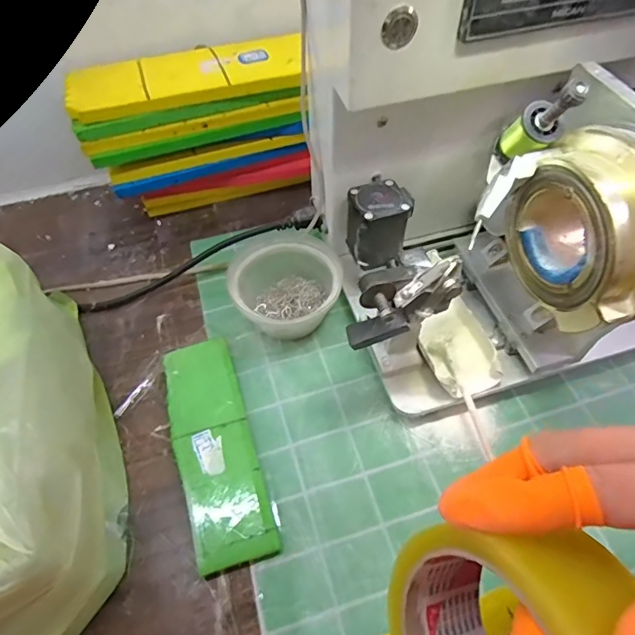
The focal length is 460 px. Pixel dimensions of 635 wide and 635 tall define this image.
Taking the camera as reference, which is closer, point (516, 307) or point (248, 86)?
point (516, 307)

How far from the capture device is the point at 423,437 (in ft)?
1.204

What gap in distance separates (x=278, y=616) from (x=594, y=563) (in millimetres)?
208

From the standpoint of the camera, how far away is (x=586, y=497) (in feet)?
0.542

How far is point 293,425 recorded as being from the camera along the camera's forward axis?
375 millimetres

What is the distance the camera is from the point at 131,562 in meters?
0.321

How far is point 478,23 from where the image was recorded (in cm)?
26.6

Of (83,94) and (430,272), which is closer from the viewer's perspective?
(430,272)

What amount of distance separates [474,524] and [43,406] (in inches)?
9.93

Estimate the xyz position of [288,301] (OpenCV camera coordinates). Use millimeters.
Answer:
(-26, -15, 422)

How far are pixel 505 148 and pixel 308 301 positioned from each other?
0.199 meters

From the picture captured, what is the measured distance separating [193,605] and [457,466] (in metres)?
0.210

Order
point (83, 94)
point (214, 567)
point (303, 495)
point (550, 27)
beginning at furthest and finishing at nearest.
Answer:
1. point (83, 94)
2. point (303, 495)
3. point (214, 567)
4. point (550, 27)

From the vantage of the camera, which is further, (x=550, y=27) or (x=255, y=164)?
(x=255, y=164)

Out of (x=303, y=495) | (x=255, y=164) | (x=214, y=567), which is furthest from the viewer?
(x=255, y=164)

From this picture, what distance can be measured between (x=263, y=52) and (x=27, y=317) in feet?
1.089

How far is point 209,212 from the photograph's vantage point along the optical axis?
0.525 m

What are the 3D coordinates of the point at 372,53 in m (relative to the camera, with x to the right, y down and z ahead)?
(0.032, -0.155, 0.271)

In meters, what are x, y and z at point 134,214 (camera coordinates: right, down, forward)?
(-0.207, -0.116, 0.523)

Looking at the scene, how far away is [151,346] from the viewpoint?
1.389 ft

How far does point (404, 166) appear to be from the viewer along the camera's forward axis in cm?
39.6

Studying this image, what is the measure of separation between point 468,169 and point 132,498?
1.303 ft

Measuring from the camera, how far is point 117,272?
0.474 meters
